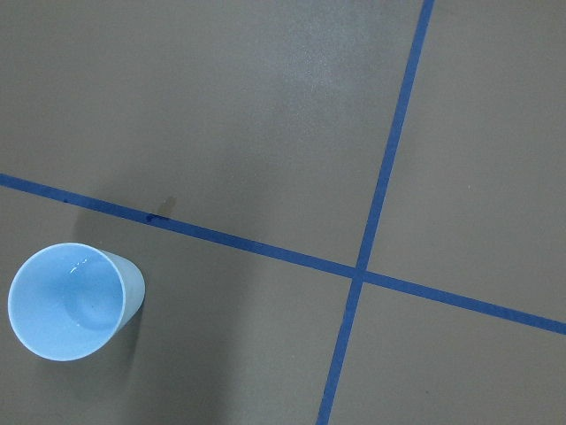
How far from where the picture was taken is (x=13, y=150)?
0.357 m

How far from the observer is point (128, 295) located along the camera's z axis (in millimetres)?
288

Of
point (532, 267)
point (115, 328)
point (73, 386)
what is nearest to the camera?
point (115, 328)

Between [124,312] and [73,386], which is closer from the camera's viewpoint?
[124,312]

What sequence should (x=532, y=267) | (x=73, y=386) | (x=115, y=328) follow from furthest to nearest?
(x=532, y=267) > (x=73, y=386) > (x=115, y=328)

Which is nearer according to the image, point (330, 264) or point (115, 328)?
point (115, 328)

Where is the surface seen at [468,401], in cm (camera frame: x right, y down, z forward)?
(16.2, 16.7, 35.7)

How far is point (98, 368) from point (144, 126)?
0.699 ft

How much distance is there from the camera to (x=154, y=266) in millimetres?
355

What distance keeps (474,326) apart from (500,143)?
0.167 metres

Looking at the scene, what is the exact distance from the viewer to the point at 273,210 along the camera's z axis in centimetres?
36.2

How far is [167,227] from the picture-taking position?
358 millimetres

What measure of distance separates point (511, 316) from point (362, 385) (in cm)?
14.7

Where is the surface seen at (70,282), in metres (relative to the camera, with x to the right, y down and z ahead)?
(-0.174, 0.059, 0.333)

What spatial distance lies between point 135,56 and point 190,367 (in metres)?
0.279

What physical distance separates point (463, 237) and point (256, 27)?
26.8cm

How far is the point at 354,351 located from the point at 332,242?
0.319 ft

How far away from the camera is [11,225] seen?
1.158 feet

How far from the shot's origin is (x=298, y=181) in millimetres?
365

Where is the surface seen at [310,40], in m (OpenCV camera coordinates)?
(0.025, -0.157, 0.375)

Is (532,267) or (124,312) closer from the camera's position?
(124,312)

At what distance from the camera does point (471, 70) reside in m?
0.379

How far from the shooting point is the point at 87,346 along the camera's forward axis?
284 mm
